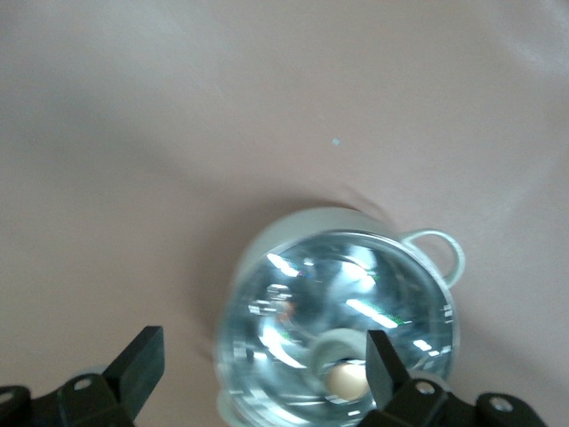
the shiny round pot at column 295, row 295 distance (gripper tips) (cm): 20.5
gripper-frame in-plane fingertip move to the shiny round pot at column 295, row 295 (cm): 1.9 right; 3.9 down
